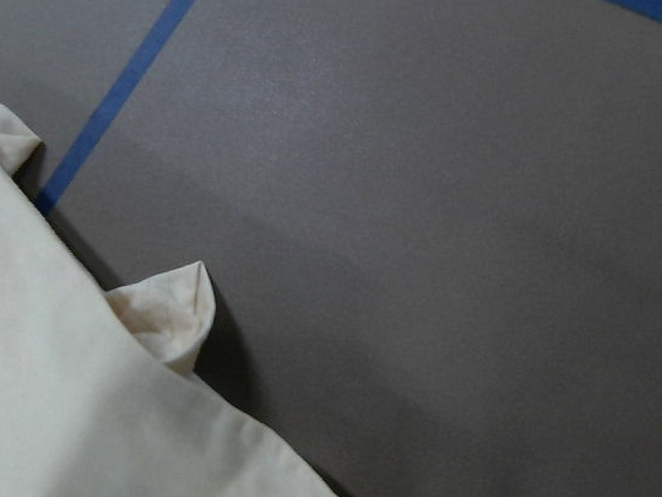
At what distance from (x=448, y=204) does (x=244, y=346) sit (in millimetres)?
84

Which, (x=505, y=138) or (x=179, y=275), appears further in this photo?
(x=179, y=275)

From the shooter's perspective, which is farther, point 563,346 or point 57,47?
point 57,47

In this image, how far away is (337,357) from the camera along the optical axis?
18.5cm

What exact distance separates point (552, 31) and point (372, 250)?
0.09m

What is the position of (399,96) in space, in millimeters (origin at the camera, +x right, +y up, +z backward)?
(24, 53, -196)

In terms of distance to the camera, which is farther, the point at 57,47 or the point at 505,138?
the point at 57,47

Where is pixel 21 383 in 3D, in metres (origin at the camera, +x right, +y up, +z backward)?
(-0.105, -0.046, -0.191)

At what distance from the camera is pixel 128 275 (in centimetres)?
21.3

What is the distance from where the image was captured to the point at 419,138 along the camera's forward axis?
0.19 m

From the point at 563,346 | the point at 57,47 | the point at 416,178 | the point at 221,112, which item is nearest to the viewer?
the point at 563,346

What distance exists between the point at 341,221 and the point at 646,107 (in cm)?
10.0

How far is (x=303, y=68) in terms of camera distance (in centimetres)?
20.9

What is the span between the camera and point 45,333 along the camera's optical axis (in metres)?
0.19

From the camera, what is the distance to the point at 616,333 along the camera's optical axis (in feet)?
0.54

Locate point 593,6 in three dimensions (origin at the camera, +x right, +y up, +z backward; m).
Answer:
(0.085, 0.078, -0.184)

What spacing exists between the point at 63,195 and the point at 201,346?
91mm

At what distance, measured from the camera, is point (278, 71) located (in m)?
0.21

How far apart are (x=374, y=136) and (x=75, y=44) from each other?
142mm

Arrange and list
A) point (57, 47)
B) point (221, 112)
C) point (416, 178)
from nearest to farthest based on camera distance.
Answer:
point (416, 178) < point (221, 112) < point (57, 47)

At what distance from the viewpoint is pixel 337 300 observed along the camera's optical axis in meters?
0.19

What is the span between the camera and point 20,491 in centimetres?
18.6
